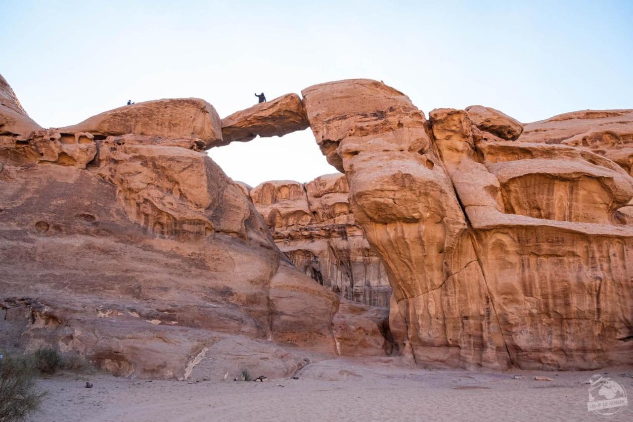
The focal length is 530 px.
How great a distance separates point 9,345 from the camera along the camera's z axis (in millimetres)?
11570

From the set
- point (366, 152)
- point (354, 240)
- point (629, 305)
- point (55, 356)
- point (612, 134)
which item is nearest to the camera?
point (55, 356)

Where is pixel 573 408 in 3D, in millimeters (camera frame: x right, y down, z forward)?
(3916, 3002, 8109)

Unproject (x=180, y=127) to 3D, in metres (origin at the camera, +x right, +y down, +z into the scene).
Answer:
(-4.91, -3.01, 19.20)

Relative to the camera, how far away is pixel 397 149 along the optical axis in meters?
15.8

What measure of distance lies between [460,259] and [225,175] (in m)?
8.23

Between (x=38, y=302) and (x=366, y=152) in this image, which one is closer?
(x=38, y=302)

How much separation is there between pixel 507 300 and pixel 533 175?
3783 millimetres

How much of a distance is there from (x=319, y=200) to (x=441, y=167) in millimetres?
18744

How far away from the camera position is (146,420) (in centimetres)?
750

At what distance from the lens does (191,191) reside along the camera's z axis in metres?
16.4

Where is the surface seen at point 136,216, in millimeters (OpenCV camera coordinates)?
(-5378, 178, 15945)

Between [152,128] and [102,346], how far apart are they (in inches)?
371

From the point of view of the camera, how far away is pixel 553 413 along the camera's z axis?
7754mm

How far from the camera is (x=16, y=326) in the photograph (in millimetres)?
11969

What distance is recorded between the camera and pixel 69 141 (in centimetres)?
1719

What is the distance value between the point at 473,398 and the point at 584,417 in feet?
7.63

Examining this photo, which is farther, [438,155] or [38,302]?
[438,155]

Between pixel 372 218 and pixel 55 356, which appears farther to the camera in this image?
pixel 372 218

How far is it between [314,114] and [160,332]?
9.24 m

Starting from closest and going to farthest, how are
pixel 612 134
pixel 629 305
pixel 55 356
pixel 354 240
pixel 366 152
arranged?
pixel 55 356
pixel 629 305
pixel 366 152
pixel 612 134
pixel 354 240

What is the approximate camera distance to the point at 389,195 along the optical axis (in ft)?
47.8

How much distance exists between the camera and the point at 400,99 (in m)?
17.5
